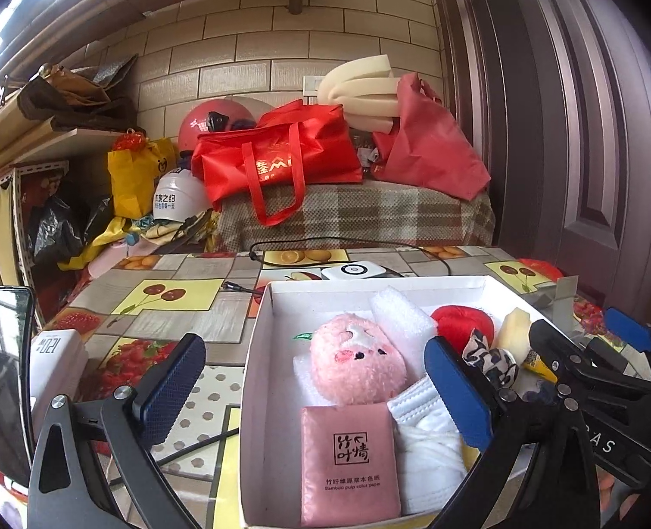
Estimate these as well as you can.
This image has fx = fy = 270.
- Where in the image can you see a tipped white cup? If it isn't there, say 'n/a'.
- n/a
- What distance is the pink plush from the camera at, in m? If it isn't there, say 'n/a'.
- 0.146 metres
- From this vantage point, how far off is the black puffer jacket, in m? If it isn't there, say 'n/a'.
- n/a
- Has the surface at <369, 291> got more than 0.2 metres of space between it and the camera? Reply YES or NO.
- YES
